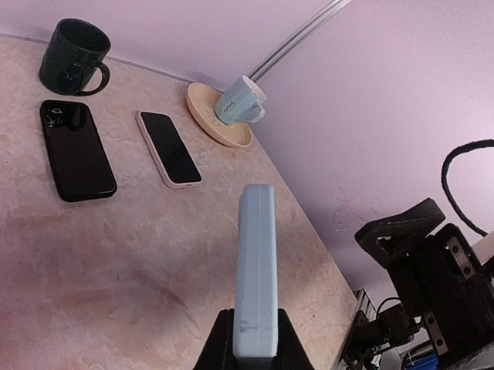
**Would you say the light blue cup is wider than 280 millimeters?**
no

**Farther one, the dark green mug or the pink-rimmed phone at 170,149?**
the pink-rimmed phone

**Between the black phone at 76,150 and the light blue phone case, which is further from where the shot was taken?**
the black phone

